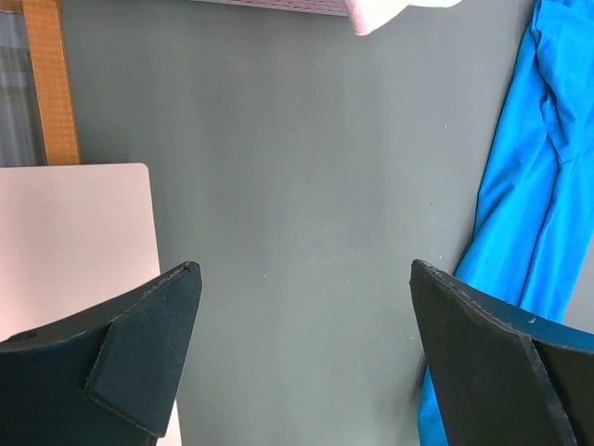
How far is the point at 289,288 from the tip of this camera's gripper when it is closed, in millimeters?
196

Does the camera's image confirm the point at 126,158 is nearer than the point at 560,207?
Yes

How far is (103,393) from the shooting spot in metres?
0.079

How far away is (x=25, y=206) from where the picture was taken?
24.2 centimetres

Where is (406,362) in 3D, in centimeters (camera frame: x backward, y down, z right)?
(-39.1, 15.1, 11.4)

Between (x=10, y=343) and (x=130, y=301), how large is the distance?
0.033 m

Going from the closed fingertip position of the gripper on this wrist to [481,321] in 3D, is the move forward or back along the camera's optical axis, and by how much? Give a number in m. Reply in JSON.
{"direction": "back", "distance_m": 0.062}

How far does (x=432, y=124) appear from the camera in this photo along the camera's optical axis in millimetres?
388

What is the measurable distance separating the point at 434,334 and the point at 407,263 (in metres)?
0.273

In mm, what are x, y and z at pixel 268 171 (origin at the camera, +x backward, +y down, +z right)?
(-329, -47, -30)

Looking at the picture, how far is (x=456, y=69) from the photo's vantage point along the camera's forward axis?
15.59 inches

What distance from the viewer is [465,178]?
0.406 m

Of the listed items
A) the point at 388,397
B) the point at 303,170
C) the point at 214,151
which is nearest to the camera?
the point at 214,151

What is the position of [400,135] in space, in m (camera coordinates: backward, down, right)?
(-0.374, -0.091, 0.102)

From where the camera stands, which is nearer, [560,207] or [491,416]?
[491,416]

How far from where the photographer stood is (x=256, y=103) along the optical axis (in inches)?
12.69

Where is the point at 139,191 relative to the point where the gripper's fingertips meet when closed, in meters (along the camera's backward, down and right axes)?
(-0.119, -0.043, -0.121)

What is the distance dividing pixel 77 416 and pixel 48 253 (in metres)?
0.219

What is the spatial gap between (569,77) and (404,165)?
243 millimetres

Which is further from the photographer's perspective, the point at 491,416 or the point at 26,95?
the point at 26,95

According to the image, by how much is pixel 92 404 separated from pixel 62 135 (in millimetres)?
240

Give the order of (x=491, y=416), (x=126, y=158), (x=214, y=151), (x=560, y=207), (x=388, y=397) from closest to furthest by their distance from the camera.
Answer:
1. (x=491, y=416)
2. (x=126, y=158)
3. (x=214, y=151)
4. (x=388, y=397)
5. (x=560, y=207)

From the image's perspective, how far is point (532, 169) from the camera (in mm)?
425

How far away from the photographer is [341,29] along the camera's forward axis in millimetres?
347

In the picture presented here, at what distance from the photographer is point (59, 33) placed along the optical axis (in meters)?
0.250

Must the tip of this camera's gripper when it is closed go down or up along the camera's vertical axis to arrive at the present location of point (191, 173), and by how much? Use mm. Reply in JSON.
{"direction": "up", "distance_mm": 62}

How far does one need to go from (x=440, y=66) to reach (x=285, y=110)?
0.611 ft
